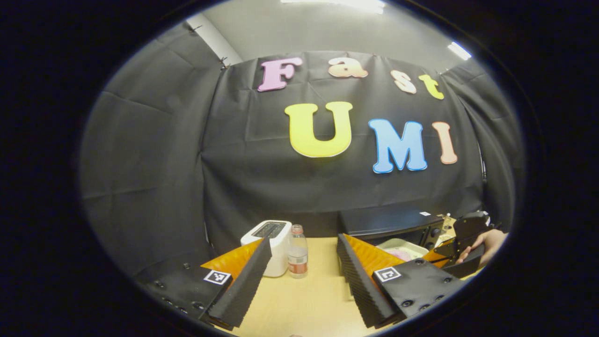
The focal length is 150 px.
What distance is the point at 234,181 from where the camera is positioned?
746 mm

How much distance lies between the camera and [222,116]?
0.764 m

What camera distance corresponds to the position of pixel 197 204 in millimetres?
634

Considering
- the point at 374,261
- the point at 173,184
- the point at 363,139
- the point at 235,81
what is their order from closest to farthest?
the point at 374,261
the point at 173,184
the point at 363,139
the point at 235,81

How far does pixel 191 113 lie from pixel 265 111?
0.435m

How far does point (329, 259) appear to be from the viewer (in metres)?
0.508

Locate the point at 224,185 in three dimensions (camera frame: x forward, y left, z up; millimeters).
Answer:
(750, 415, -86)

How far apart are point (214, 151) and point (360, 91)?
3.103 ft

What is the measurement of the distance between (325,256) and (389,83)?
3.893 ft

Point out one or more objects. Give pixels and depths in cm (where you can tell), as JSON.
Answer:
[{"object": "plate", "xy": [398, 248]}, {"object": "toaster", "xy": [274, 242], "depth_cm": 40.0}, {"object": "oven", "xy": [388, 222], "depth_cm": 39.8}, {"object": "desk", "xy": [309, 300]}, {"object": "small bottle", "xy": [297, 252], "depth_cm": 37.8}]

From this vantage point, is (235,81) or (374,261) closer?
(374,261)

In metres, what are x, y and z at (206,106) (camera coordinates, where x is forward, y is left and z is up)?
(0.711, 0.577, 0.455)

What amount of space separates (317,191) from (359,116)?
508 mm

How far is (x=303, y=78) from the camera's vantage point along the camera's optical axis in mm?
764

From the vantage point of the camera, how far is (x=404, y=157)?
66.3 centimetres

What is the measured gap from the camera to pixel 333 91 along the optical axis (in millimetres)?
735

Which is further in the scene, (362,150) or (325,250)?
(362,150)

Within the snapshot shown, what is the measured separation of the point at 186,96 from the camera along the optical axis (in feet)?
1.849
